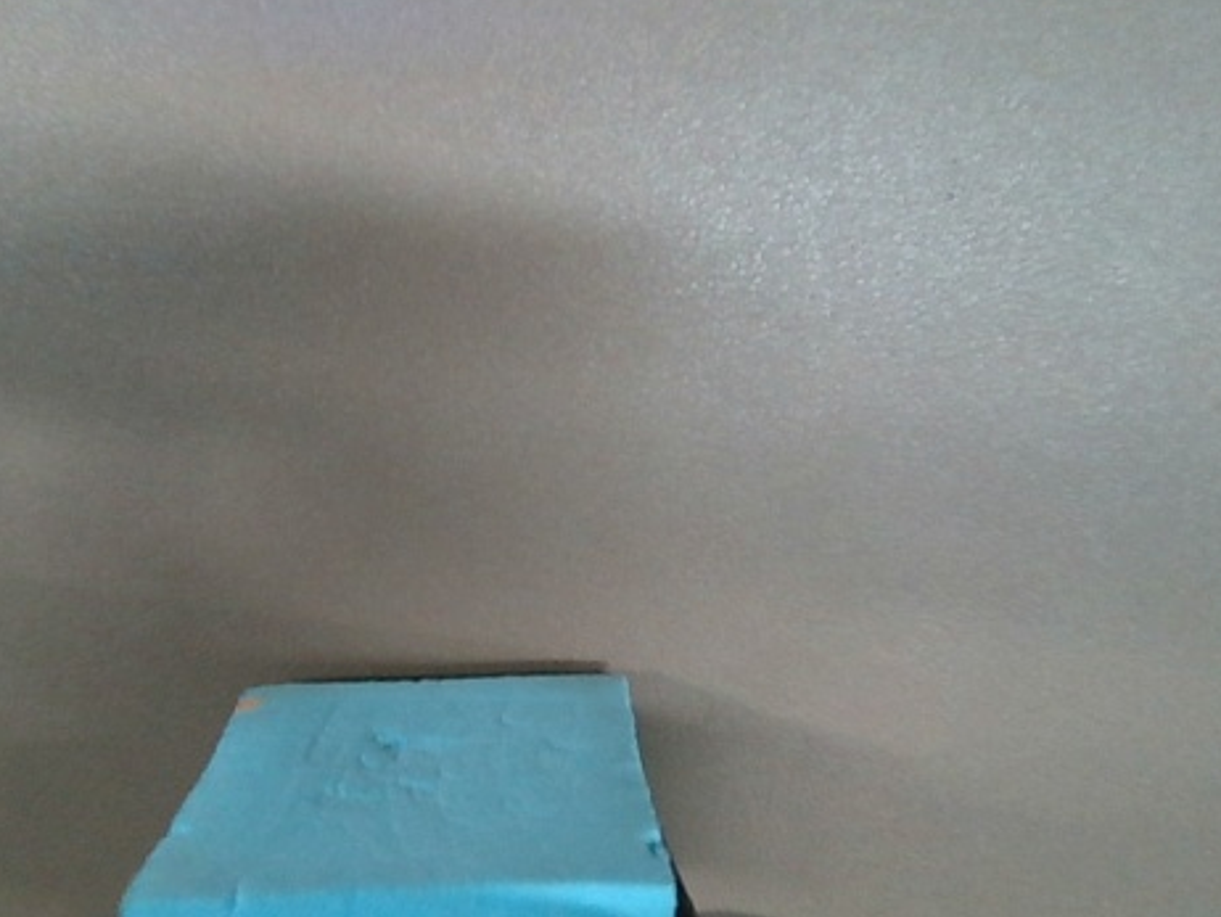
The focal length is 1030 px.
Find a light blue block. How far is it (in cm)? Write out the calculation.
Pixel: (405, 897)
Edge pixels: (128, 891), (675, 891)
Span in the image = 675 − 128 = 547 px
Real span ≈ 5.9 cm
Distance = focal length × real span ÷ span in the image = 1030 × 5.9 ÷ 547 = 11.1 cm
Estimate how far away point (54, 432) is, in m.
0.164
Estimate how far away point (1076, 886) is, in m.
0.173
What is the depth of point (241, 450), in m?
0.163
